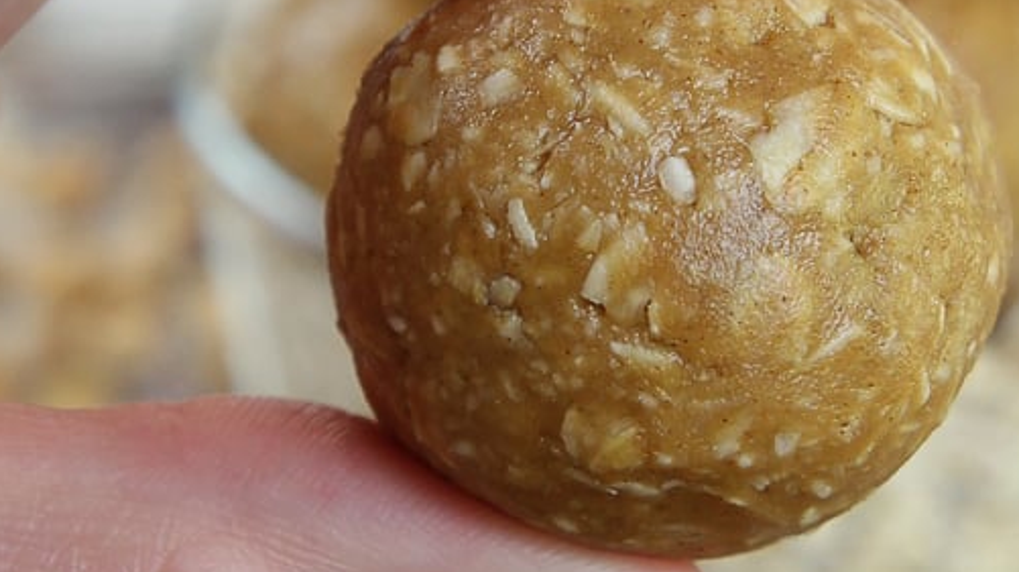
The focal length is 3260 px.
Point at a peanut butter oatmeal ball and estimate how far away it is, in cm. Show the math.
Pixel: (670, 241)
Endpoints: (334, 247), (1005, 235)
Apparent size = √((1005 - 334)² + (247 - 235)²) = 671 px
True size ≈ 3.5 cm
Depth = focal length × true size / apparent size = 3260 × 3.5 / 671 = 17.0 cm
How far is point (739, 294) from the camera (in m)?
0.167
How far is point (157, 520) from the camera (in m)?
0.174
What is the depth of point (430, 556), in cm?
17.7
